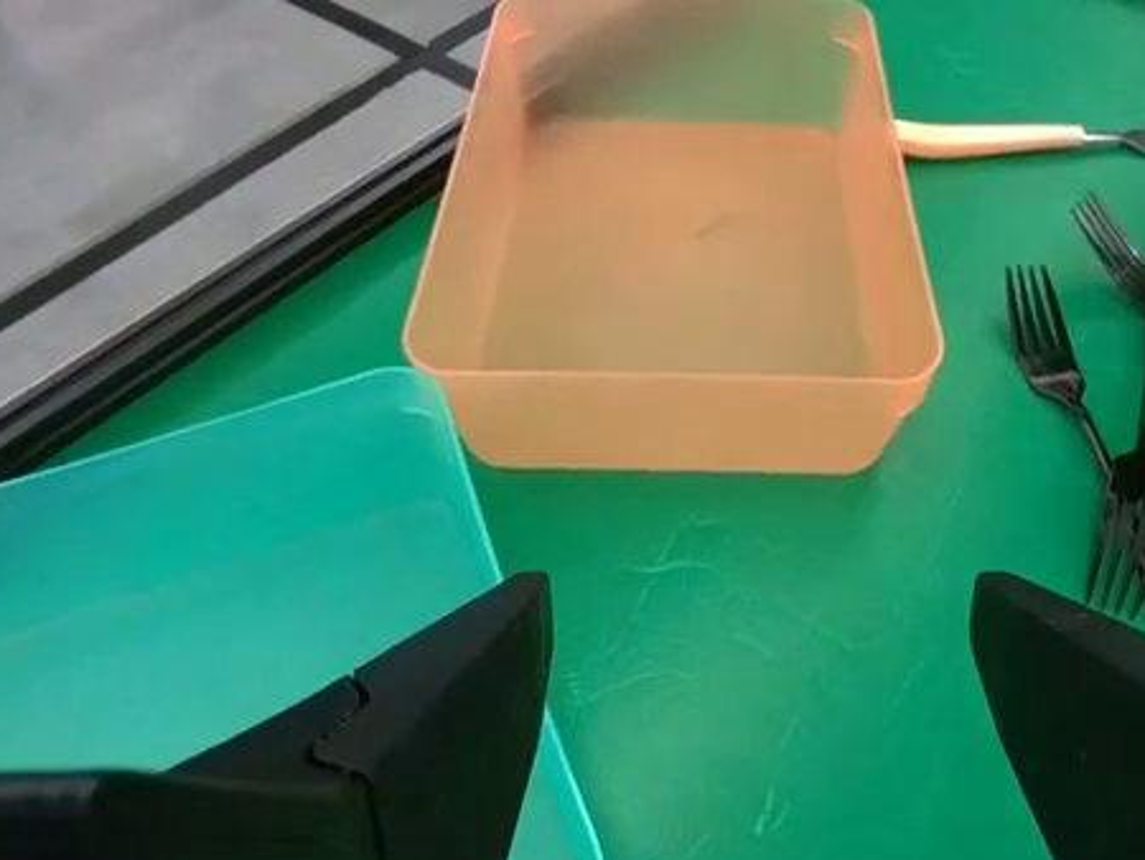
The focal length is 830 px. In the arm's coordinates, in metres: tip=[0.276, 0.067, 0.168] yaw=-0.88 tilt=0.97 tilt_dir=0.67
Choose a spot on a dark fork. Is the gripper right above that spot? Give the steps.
Dark fork: at (1044, 347)
Going straight down, the gripper lands at: (706, 857)
Gap right in the picture ~ 0.154 m
Gap up in the picture ~ 0.208 m
Picture right, in the arm's axes = (cos(yaw), sin(yaw)) = (cos(-0.88), sin(-0.88)) = (0.637, -0.771)
Picture up, in the arm's axes = (-sin(yaw), cos(yaw)) = (0.771, 0.637)
Move = gap right * picture right + gap up * picture up = 0.154 * (0.637, -0.771) + 0.208 * (0.771, 0.637) = (0.258, 0.014) m
Goal = tip + move = (0.276, 0.067) + (0.258, 0.014) = (0.534, 0.081) m
Distance to move = sqrt(0.258**2 + 0.014**2) = 0.258 m
Lined up (within 0.02 m)? 0.258 >= 0.02, so no
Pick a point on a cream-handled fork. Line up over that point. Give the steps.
Cream-handled fork: at (929, 141)
Going straight down, the gripper lands at: (706, 857)
Gap right in the picture ~ 0.124 m
Gap up in the picture ~ 0.350 m
Picture right, in the arm's axes = (cos(yaw), sin(yaw)) = (cos(-0.88), sin(-0.88)) = (0.637, -0.771)
Picture up, in the arm's axes = (-sin(yaw), cos(yaw)) = (0.771, 0.637)
Move = gap right * picture right + gap up * picture up = 0.124 * (0.637, -0.771) + 0.350 * (0.771, 0.637) = (0.349, 0.127) m
Goal = tip + move = (0.276, 0.067) + (0.349, 0.127) = (0.625, 0.194) m
Distance to move = sqrt(0.349**2 + 0.127**2) = 0.371 m
Lined up to begin with (within 0.02 m)? 0.371 >= 0.02, so no
